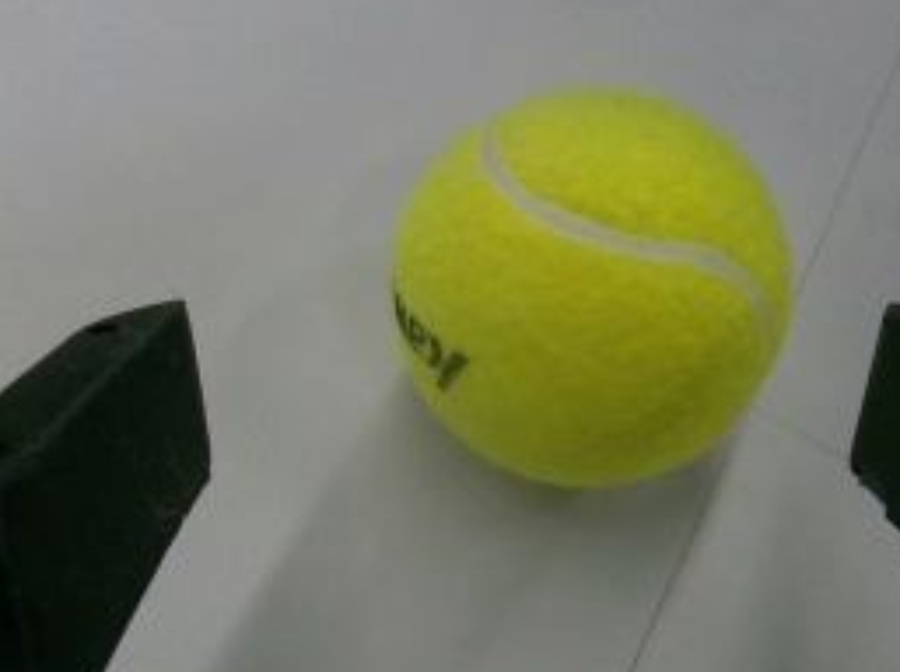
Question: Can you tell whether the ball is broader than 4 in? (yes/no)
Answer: No.

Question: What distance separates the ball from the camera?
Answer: Approximately 4.0 in.

